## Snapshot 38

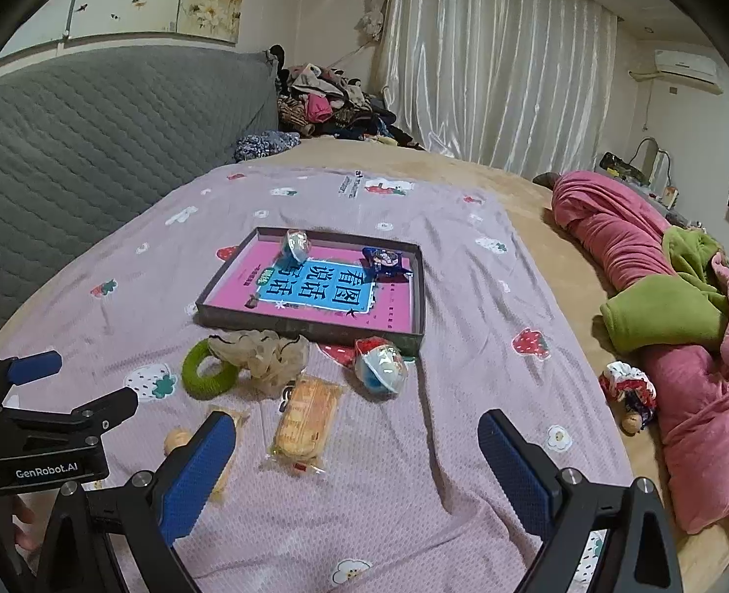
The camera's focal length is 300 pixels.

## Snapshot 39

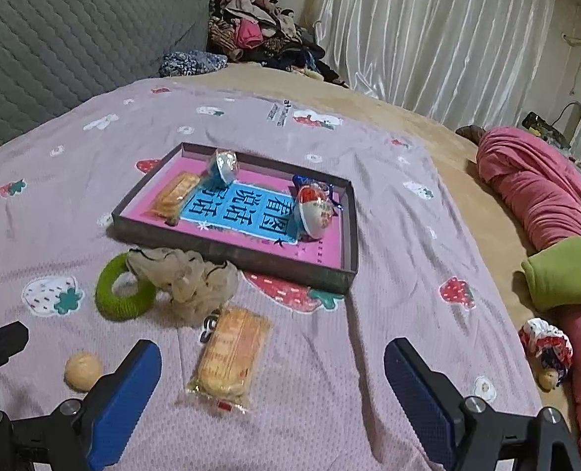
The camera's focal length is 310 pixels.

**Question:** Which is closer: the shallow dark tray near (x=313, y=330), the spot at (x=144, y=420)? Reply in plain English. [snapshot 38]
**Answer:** Comparing the shallow dark tray near (x=313, y=330) and the spot at (x=144, y=420), the smaller distance from the camera belongs to the spot at (x=144, y=420).

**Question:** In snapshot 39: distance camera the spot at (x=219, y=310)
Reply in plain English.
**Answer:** The range from the camera to the spot at (x=219, y=310) is 10.5 inches.

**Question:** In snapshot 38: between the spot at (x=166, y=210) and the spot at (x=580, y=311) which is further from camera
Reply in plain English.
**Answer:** Comparing the spot at (x=580, y=311) and the spot at (x=166, y=210), the more distant object is the spot at (x=166, y=210).

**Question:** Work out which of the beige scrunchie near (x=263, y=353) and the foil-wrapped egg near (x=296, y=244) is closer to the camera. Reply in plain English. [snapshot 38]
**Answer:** Comparing the beige scrunchie near (x=263, y=353) and the foil-wrapped egg near (x=296, y=244), the smaller distance from the camera belongs to the beige scrunchie.

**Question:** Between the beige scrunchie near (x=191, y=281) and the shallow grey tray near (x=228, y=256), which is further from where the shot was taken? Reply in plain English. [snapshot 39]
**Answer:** Ranking the shallow grey tray near (x=228, y=256) and the beige scrunchie near (x=191, y=281) by depth, the farther comes out as the shallow grey tray.

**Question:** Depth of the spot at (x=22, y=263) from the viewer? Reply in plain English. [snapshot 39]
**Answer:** The camera is separated from the spot at (x=22, y=263) by 9.9 inches.

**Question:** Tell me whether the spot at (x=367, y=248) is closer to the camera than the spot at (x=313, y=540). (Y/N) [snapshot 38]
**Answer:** N

